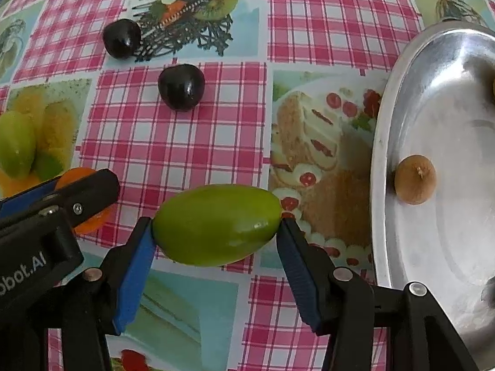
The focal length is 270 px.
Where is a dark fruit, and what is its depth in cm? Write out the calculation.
Pixel: (182, 83)
Opposite edges: (181, 64), (181, 111)
Apparent span = 111 − 64 = 47 px
Real span ≈ 2.7 cm
Distance from the camera = focal length × real span / apparent span = 270 × 2.7 / 47 = 15.5 cm
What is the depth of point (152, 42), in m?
0.184
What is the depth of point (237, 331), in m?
0.124
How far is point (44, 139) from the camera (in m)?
0.184
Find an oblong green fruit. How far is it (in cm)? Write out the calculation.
Pixel: (209, 225)
Opposite edges: (152, 225), (278, 225)
Apparent span = 278 − 152 = 126 px
Real span ≈ 5.4 cm
Distance from the camera = focal length × real span / apparent span = 270 × 5.4 / 126 = 11.6 cm
